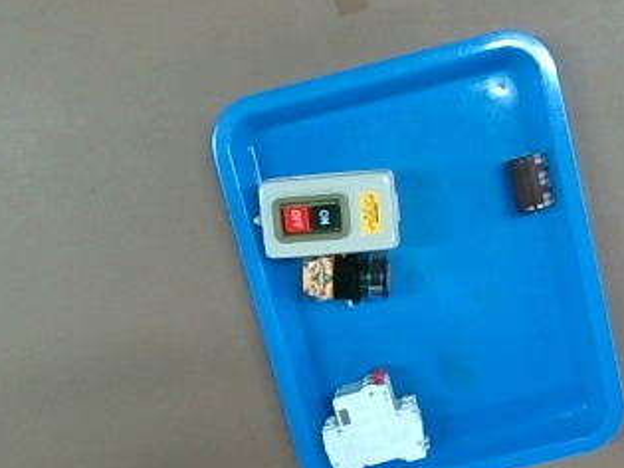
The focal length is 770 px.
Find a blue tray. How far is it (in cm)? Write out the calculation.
Pixel: (490, 328)
Edges: (258, 309), (590, 231)
Span in pixels = √((590 - 258)² + (309 - 231)²) = 341 px
Actual span ≈ 26.2 cm
Distance = focal length × actual span / span in pixels = 770 × 26.2 / 341 = 59.2 cm
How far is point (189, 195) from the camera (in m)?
0.61
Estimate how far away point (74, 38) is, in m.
0.59
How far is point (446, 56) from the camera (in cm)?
56.9
